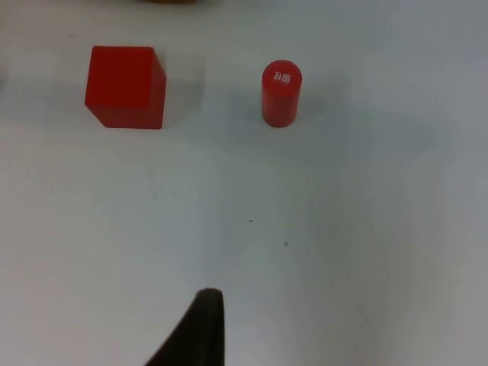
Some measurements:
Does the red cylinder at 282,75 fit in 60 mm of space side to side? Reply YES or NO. YES
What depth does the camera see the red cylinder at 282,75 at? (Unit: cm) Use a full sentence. The depth of the red cylinder at 282,75 is 33.4 cm.
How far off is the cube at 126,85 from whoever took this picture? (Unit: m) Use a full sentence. Seen from the camera, the cube at 126,85 lies at a depth of 0.354 m.
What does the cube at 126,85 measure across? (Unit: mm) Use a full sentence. A gripper closing on the cube at 126,85 needs an opening of about 65 mm.
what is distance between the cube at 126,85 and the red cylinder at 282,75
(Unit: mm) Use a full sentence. Between the cube at 126,85 and the red cylinder at 282,75, the distance is 119 mm.
